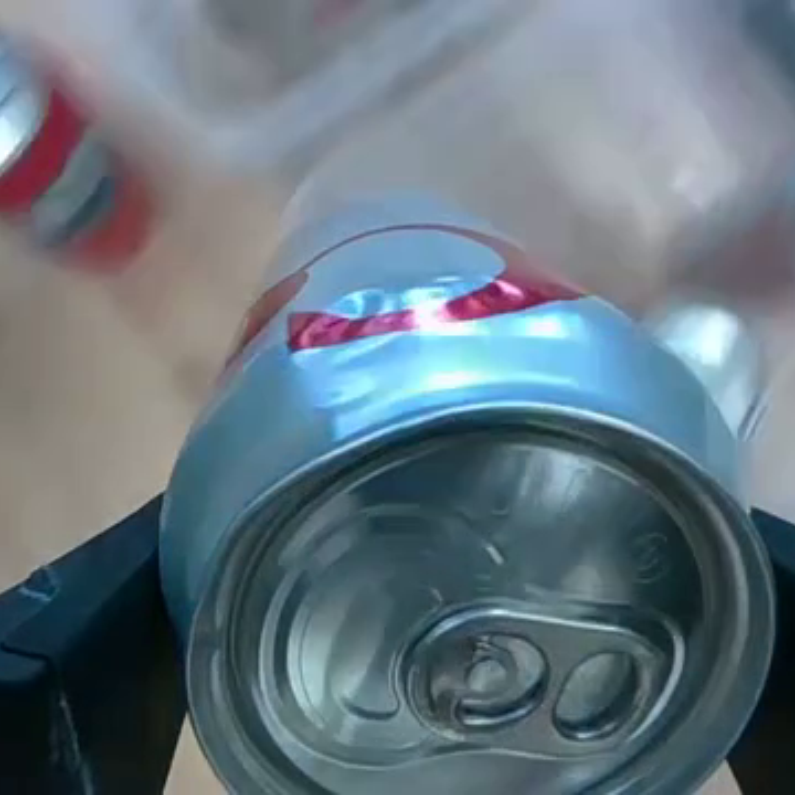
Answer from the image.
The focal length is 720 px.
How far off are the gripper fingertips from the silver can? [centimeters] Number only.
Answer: 3.6
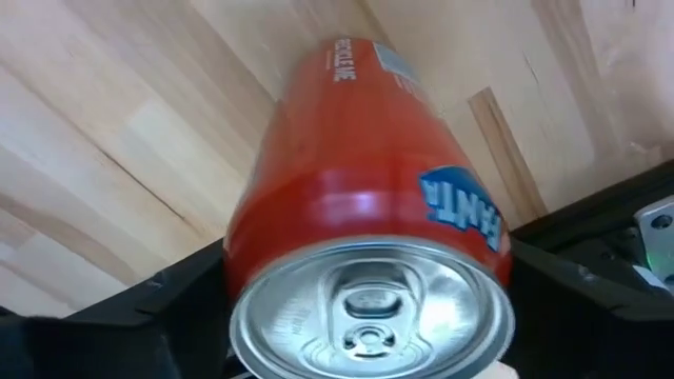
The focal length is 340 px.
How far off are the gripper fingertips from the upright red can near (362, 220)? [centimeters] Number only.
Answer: 4.8
